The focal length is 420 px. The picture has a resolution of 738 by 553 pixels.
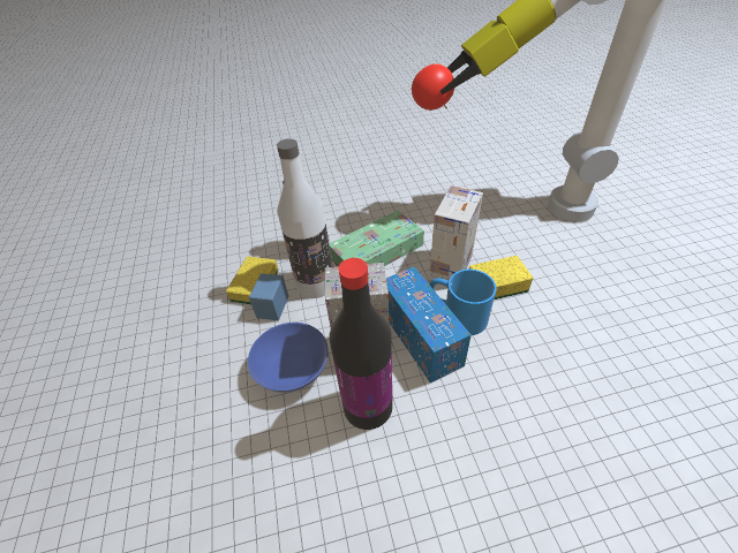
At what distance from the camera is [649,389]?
648 millimetres

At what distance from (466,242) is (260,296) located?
0.370 metres

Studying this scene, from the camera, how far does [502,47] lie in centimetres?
65.2

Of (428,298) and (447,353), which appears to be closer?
(447,353)

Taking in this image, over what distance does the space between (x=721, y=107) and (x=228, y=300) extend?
58.19 inches

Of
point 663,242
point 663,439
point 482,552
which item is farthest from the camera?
point 663,242

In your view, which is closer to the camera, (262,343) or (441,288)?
(262,343)

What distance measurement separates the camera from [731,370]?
0.664 meters

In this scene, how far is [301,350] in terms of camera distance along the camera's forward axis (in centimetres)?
72.1

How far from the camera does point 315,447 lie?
2.006ft

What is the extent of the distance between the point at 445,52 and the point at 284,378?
1495mm

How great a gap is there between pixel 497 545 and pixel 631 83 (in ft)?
2.474

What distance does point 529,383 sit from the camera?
665mm

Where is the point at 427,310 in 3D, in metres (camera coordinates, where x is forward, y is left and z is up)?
(0.663, -0.091, -0.053)

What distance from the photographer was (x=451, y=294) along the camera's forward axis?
691 millimetres

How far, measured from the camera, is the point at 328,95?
144.2cm

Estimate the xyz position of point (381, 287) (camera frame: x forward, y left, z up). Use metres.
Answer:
(0.592, -0.017, -0.015)

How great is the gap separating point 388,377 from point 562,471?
0.271 metres

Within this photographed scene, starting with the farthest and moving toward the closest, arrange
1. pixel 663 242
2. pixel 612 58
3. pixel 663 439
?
1. pixel 663 242
2. pixel 612 58
3. pixel 663 439

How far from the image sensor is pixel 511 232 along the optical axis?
913 millimetres

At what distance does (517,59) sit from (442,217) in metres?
1.199

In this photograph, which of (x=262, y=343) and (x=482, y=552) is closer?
(x=482, y=552)

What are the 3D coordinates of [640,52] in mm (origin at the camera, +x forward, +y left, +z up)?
(693, -443, 366)
